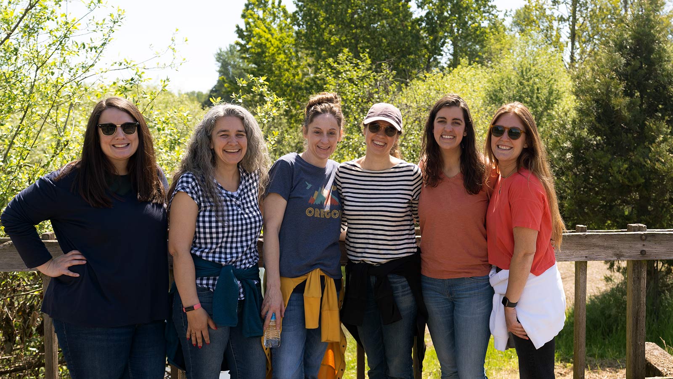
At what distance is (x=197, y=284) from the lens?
8.75ft

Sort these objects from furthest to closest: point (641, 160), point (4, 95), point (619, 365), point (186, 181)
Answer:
point (641, 160) → point (619, 365) → point (4, 95) → point (186, 181)

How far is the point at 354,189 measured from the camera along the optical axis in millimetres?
2975

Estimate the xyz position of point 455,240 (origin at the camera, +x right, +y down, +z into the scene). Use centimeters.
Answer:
(63, 27, 285)

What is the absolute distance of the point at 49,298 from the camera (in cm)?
262

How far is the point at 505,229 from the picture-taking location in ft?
8.91

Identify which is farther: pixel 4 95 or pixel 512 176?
pixel 4 95

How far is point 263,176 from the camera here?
2.94 m

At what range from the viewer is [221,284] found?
8.63 feet

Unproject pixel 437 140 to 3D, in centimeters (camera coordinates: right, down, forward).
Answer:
(56, -27, 298)

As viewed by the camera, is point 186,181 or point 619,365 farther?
point 619,365

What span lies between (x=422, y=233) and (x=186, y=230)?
4.09 ft

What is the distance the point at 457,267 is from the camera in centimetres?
284

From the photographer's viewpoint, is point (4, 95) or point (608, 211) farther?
point (608, 211)

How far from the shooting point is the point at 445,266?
9.36 feet

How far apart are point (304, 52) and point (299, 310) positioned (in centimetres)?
2301

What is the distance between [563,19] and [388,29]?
8.62m

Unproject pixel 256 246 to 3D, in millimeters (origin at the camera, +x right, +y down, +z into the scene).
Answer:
(-425, 304, 2871)

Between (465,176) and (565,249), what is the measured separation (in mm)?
791

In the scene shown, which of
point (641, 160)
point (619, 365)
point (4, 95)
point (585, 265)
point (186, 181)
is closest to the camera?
point (186, 181)

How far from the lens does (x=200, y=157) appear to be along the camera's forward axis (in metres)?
2.75

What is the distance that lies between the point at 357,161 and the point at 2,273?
11.5 ft

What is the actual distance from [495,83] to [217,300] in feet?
60.9
